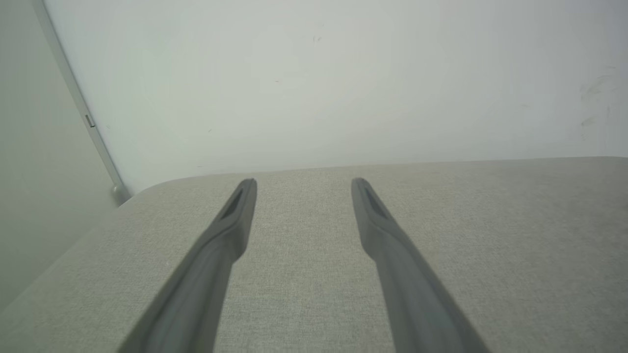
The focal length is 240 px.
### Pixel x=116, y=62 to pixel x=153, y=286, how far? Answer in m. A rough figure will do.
Approx. 0.65 meters.

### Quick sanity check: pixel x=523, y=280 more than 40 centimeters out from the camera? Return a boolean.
False

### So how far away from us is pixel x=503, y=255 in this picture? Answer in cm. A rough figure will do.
Approx. 26 centimeters.

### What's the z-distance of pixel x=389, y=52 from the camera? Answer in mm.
Approx. 585 millimeters.

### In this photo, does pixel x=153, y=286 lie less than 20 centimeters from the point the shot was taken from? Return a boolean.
False

